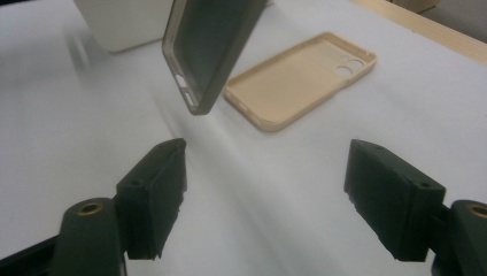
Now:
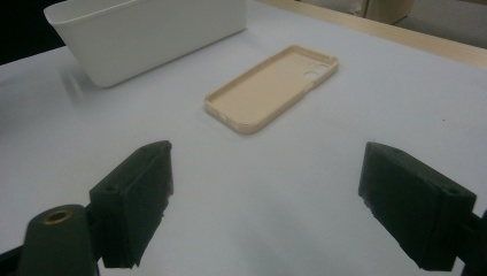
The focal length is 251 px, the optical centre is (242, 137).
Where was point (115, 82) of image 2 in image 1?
[124, 47]
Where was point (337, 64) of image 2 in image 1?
[374, 63]
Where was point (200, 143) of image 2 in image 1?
[216, 134]
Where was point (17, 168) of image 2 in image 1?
[11, 136]
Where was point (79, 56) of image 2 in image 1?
[87, 14]
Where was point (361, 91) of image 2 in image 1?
[397, 98]
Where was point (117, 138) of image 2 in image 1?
[124, 116]
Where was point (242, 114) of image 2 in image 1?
[265, 107]
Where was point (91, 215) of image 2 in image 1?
on the gripper
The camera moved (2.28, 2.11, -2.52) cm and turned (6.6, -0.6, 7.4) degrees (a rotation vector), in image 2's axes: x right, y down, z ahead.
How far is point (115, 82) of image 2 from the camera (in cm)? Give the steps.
In image 1: (124, 47)
Lens distortion: small
With the camera's turn undone = (124, 47) rotated by (-6.6, 0.6, -7.4) degrees = (122, 94)
Disparity in y = 94 - 82 = 12 px
Pixels from centre = 94 - 137 = -43 px
Depth = (focal length · move down - pixels from centre · move ahead) / disparity = (251 · 2.11 - (-43) · (-2.52)) / 12 = (529.61 - 108.36) / 12 = 421.25 / 12 = 35.1 cm
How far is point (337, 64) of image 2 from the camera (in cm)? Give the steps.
In image 1: (374, 63)
Lens distortion: small
With the camera's turn undone = (374, 63) rotated by (-6.6, 0.6, -7.4) degrees = (365, 77)
Disparity in x = 365 - 337 = 28 px
Pixels from centre = 365 - 242 = 123 px
Depth = (focal length · move right - pixels from centre · move ahead) / disparity = (251 · 2.28 - 123 · (-2.52)) / 28 = (572.28 - (-309.96)) / 28 = 882.24 / 28 = 31.5 cm
